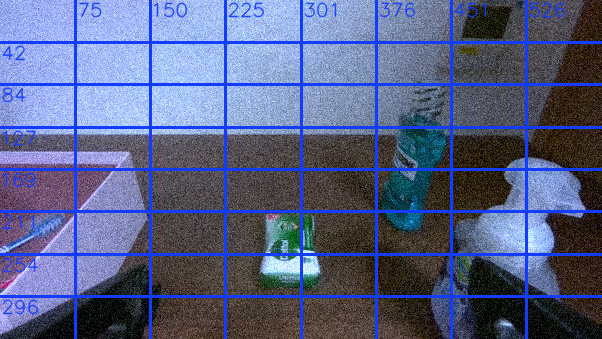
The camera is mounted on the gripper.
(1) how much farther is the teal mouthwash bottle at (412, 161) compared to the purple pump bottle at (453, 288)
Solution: 113 mm
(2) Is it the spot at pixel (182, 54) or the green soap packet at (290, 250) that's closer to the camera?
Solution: the green soap packet at (290, 250)
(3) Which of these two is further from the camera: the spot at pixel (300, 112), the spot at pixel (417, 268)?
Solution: the spot at pixel (300, 112)
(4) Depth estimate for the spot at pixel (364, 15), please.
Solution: 537 mm
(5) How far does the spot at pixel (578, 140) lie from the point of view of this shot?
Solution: 578 mm
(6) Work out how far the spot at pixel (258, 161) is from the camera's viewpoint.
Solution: 527 mm
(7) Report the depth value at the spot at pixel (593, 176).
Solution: 546 mm
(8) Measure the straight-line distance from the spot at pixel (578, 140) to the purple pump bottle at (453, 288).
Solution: 559 mm
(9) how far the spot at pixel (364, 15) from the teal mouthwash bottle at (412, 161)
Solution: 323 mm
